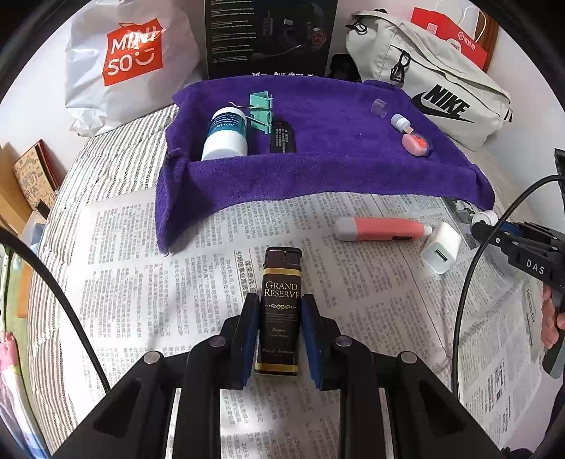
Give a pixel on the newspaper, and its distance along the optical axis in cm. -> (177, 282), 12.9 centimetres
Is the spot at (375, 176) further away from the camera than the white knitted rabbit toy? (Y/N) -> No white knitted rabbit toy visible.
Find the teal label and give the pixel. -> (227, 123)
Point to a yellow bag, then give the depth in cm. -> No yellow bag in this image.
Give a pixel on the green binder clip, and its distance along the optical axis in cm. -> (261, 109), 18.7 centimetres
Can you measure the spot at (440, 210) to the spot at (435, 239)? -> 7.8 centimetres.
